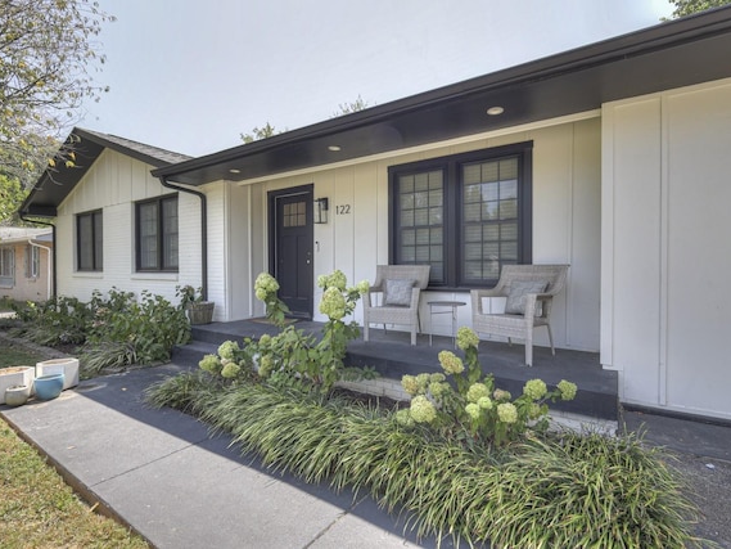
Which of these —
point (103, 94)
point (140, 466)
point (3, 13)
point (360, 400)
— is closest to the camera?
point (140, 466)

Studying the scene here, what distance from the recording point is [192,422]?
10.6 ft

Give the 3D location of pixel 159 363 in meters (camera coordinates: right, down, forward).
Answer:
(-2.63, 1.13, 5.10)

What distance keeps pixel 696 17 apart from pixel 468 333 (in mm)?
2277

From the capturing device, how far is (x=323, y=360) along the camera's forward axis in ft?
10.1

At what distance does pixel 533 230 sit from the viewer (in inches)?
159

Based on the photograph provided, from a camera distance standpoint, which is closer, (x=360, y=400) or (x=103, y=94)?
(x=360, y=400)

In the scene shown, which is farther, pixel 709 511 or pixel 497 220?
pixel 497 220

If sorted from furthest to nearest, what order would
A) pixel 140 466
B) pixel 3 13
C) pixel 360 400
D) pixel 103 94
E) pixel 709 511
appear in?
1. pixel 103 94
2. pixel 3 13
3. pixel 360 400
4. pixel 140 466
5. pixel 709 511

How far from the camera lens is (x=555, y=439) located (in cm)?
235

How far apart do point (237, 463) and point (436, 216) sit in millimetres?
3389

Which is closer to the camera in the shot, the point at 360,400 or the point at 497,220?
the point at 360,400

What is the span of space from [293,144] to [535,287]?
298cm

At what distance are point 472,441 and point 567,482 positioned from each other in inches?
20.7

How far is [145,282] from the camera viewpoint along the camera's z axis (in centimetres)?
713

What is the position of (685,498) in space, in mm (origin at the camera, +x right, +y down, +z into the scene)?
(1604, 1119, 1916)

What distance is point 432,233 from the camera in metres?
4.80

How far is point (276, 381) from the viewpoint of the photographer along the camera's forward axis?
326 cm

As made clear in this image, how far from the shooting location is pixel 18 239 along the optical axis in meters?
13.1

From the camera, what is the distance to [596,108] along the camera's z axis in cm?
330

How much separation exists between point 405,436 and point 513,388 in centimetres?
107

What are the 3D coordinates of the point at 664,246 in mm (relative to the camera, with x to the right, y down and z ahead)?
(2304, -219, 2945)

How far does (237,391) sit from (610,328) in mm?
3139
